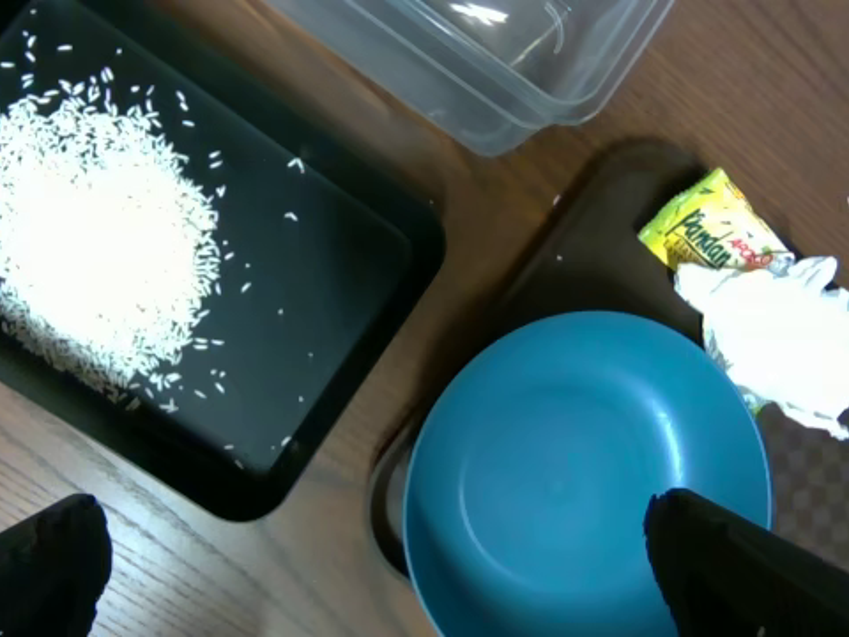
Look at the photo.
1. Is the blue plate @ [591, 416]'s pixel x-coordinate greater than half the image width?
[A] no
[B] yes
[B] yes
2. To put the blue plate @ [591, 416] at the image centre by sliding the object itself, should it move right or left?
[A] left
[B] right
[A] left
